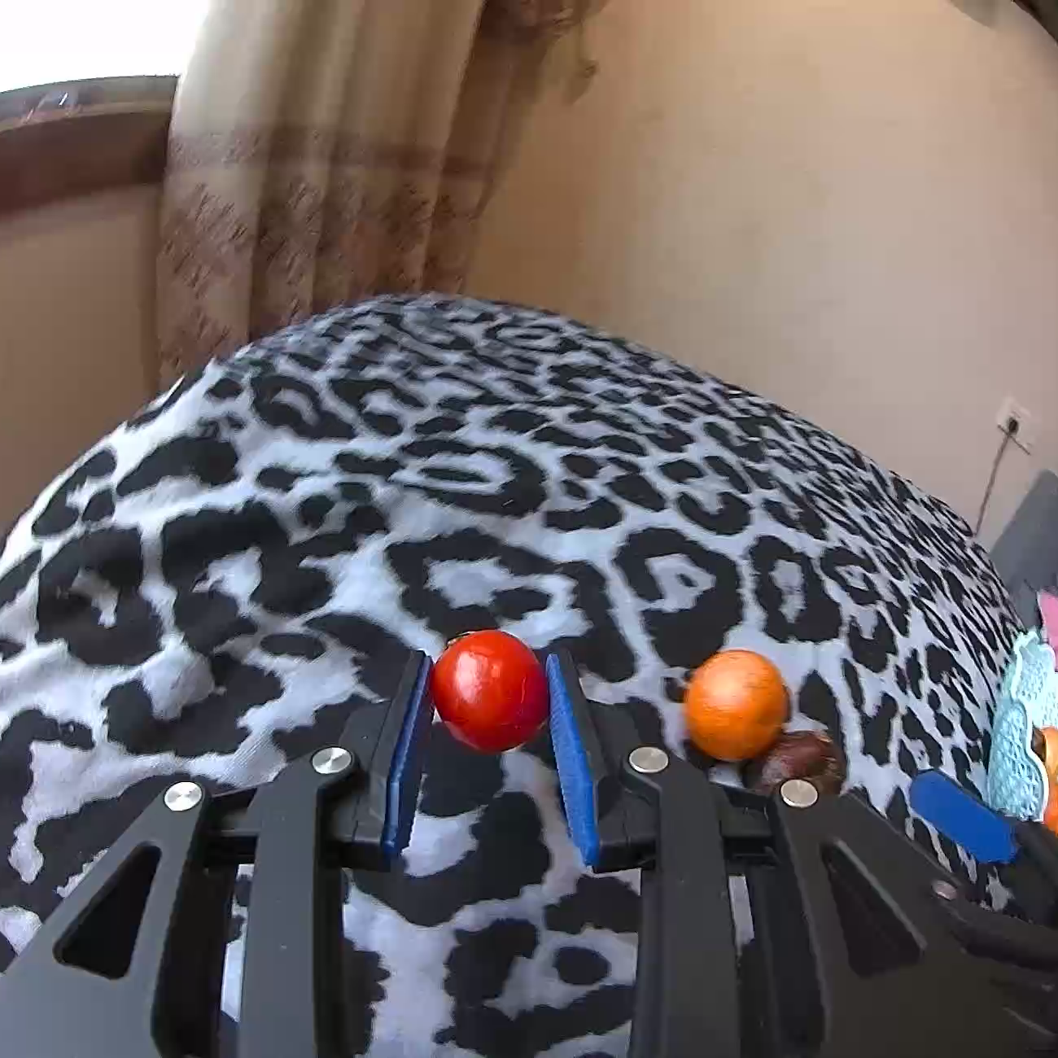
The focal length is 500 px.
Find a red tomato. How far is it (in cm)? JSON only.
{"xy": [487, 681], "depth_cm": 11.1}
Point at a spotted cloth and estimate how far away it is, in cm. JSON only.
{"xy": [117, 648], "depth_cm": 12.8}
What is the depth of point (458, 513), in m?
0.21
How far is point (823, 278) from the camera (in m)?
0.84
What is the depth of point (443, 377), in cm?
30.2
